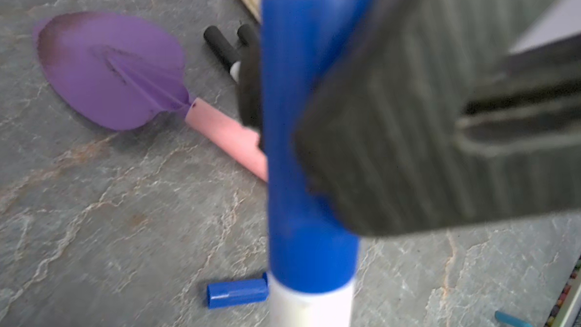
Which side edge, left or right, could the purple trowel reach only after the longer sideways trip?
right
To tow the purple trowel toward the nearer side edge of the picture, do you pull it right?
no
